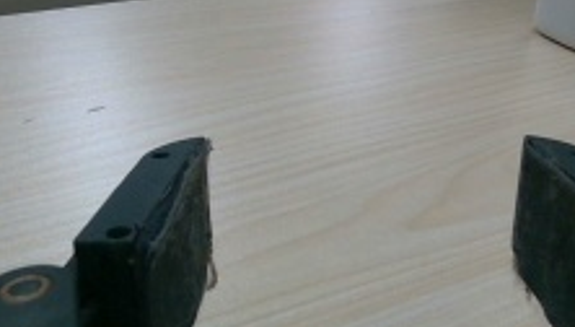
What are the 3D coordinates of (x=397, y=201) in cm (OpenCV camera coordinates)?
(4.4, 1.5, 22.3)

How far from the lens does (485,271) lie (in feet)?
0.621

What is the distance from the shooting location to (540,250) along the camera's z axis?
0.302 ft

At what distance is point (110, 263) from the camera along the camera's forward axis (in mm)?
69

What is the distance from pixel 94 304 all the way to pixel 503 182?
198mm

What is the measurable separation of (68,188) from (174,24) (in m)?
0.209

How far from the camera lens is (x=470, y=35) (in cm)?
38.7

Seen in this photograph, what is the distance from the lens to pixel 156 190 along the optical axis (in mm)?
82

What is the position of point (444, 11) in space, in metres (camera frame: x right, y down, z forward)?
(0.124, -0.120, 0.434)

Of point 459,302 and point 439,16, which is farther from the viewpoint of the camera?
point 439,16

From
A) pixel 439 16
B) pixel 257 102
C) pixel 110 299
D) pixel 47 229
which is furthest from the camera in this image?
pixel 439 16

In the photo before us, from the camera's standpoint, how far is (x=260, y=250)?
20.0 cm

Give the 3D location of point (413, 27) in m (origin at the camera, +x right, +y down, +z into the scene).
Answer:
(0.092, -0.099, 0.402)

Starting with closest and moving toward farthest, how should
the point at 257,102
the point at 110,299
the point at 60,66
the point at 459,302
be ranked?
the point at 110,299 → the point at 459,302 → the point at 257,102 → the point at 60,66

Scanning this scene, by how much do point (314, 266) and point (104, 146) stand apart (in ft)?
0.409

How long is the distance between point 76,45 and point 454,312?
30.4 cm

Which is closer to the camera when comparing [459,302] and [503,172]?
[459,302]

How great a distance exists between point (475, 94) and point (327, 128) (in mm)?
92

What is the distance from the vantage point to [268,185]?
0.769ft

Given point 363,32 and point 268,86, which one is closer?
point 268,86

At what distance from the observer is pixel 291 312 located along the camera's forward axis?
0.578 ft

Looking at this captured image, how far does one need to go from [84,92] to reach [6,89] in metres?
0.045

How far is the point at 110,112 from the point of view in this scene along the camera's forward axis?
0.293 m
